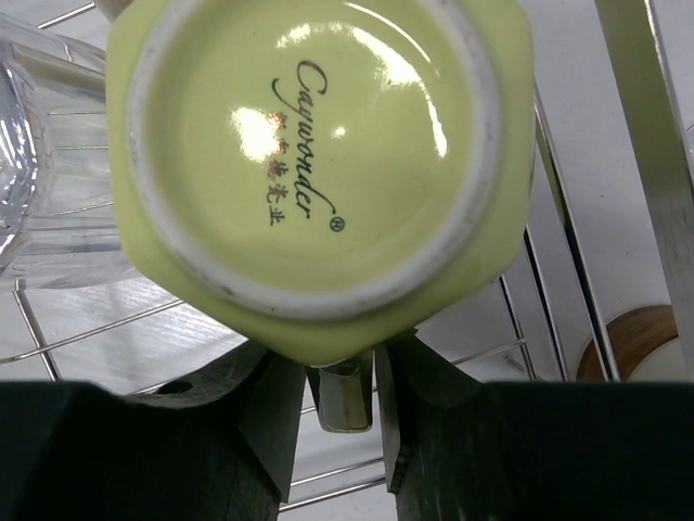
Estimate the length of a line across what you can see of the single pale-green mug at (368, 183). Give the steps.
True span ≈ 6.0 cm
Edge pixels: (113, 183), (529, 183)
Span in pixels = 529 - 113 = 416 px
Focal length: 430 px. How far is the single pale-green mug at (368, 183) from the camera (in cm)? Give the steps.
Distance = focal length × true span / span in pixels = 430 × 6.0 / 416 = 6.2 cm
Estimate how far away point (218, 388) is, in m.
0.074
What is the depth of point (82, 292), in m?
0.203
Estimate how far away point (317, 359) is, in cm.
6.8
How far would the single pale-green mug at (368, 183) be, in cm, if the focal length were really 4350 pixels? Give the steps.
Distance = focal length × true span / span in pixels = 4350 × 6.0 / 416 = 62.7 cm
